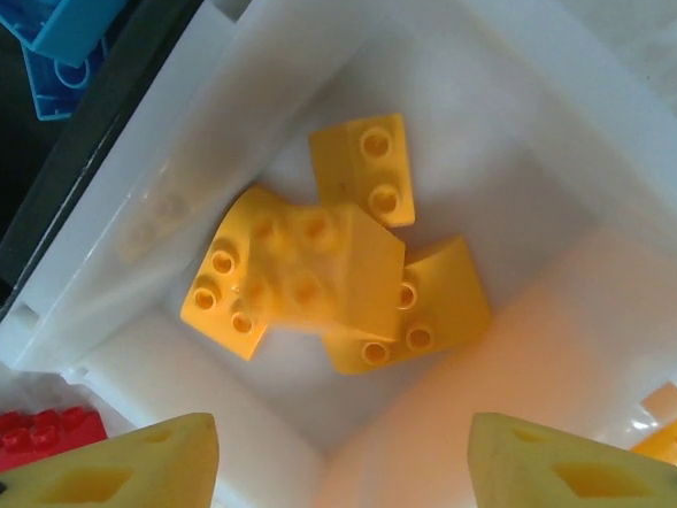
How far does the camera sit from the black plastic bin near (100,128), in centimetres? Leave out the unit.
9.6

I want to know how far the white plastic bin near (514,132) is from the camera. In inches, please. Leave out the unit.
5.9

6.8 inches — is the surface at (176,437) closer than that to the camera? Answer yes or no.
Yes.

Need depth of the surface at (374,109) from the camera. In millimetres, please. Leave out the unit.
157

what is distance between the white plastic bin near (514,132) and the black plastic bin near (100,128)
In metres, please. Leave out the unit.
0.122

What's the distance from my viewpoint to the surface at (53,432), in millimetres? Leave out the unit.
198

